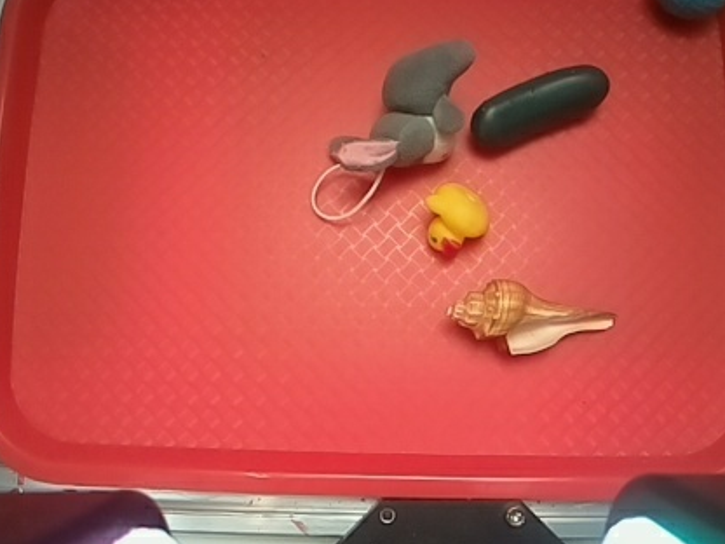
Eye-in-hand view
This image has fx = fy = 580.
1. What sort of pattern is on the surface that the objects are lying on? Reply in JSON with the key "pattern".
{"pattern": "woven basket-like texture"}
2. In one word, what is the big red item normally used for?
Carrying
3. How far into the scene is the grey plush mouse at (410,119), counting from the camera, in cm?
29.8cm
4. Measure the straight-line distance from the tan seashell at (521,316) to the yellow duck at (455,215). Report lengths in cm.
6.2cm
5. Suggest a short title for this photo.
Small objects on a tray
